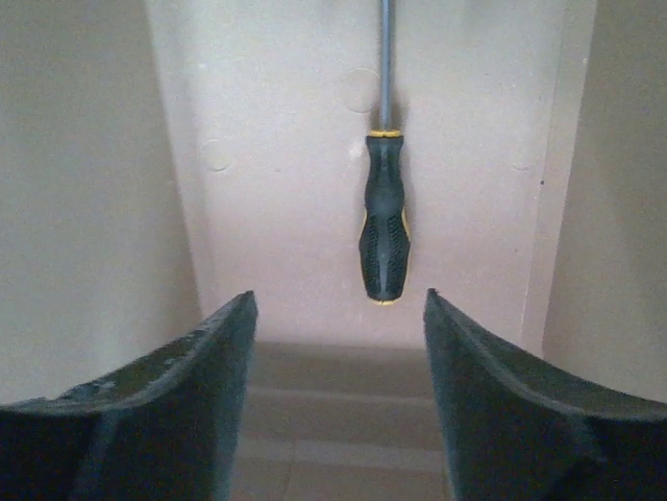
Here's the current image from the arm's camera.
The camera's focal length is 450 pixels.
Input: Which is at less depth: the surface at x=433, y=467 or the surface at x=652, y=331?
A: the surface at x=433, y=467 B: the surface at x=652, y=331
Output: B
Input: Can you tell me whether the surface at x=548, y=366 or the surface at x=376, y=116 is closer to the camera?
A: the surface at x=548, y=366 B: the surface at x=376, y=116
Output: A
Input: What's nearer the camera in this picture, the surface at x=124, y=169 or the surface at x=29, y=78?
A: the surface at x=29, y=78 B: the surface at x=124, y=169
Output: A
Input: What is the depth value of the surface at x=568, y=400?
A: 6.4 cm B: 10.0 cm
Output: A
